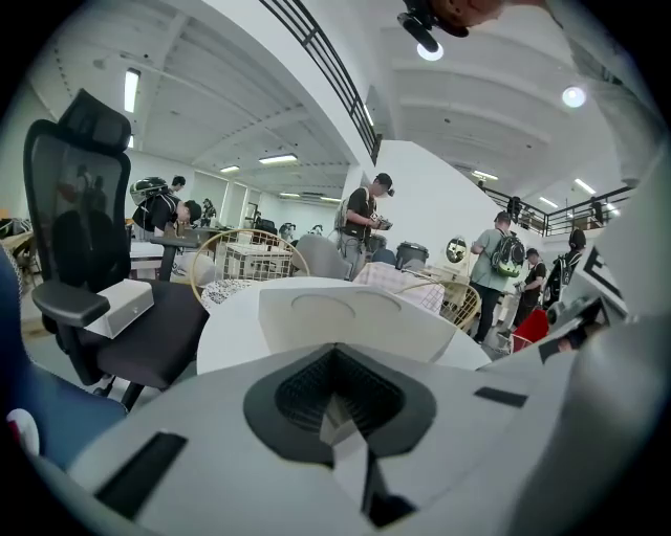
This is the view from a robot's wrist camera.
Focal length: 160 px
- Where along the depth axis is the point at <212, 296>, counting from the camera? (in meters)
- 0.490 m
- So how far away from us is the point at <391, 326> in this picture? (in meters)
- 0.189 m
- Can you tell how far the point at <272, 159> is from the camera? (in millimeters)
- 3073 mm
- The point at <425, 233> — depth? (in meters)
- 3.174 m
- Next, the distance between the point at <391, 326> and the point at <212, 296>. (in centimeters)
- 60.1 cm
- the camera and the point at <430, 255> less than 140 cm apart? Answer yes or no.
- No
